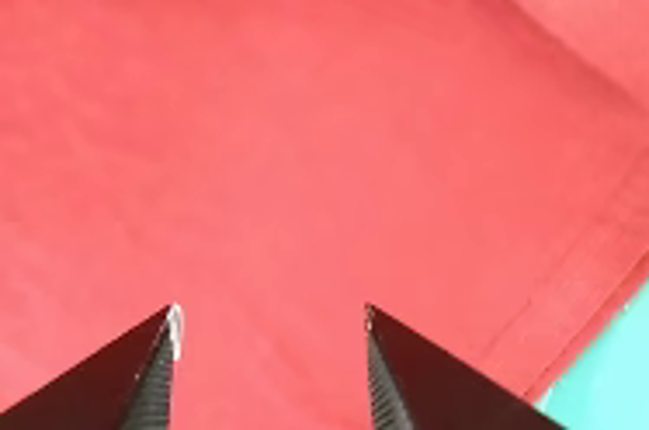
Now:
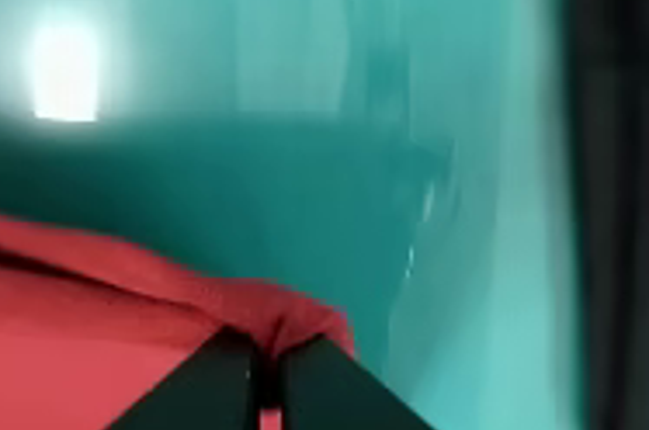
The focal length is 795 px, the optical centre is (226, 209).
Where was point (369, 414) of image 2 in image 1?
on the gripper
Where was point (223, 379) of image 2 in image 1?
on the gripper
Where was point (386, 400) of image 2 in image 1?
on the gripper
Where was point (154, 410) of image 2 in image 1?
on the gripper
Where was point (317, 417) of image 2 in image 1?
on the gripper
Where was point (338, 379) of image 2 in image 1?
on the gripper
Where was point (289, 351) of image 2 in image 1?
on the gripper
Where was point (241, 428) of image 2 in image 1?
on the gripper
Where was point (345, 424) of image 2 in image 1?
on the gripper
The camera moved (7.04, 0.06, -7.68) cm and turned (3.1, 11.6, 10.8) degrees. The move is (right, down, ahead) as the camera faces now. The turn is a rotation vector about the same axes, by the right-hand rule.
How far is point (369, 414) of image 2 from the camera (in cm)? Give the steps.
Same point in image 1: it moves with the camera, so can't triangulate
Depth ≈ 11.8 cm
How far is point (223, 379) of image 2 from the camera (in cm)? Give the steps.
Same point in image 1: it moves with the camera, so can't triangulate
Depth ≈ 12.9 cm
